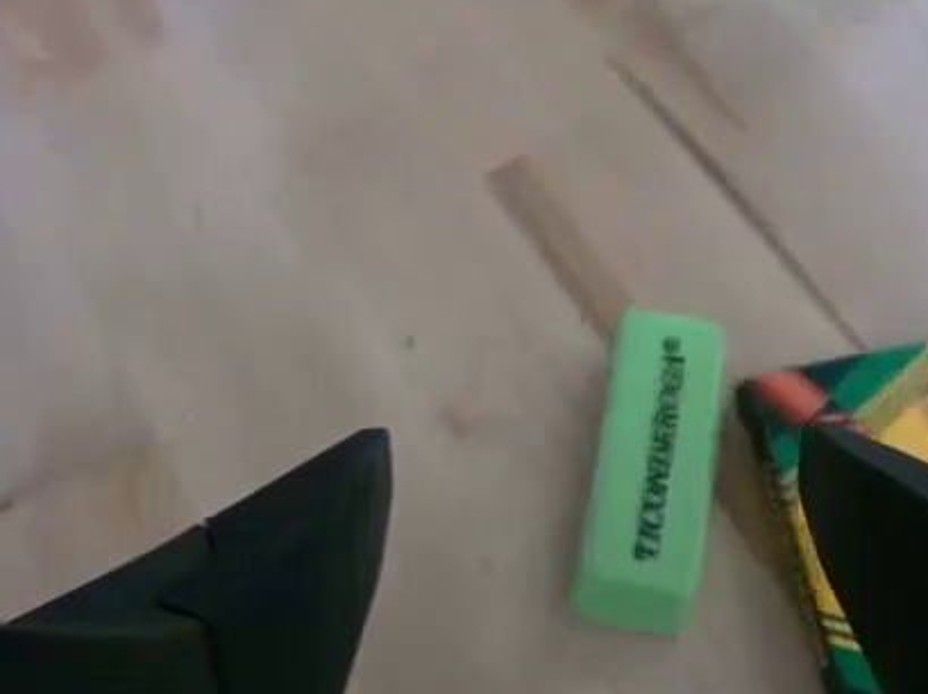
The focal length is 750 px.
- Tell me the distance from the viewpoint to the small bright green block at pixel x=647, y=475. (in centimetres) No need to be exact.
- Looks like 14 centimetres.
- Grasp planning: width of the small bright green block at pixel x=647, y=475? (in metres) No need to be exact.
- Probably around 0.02 metres.
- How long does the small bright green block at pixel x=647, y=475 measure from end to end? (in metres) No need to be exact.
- 0.06 metres, roughly.
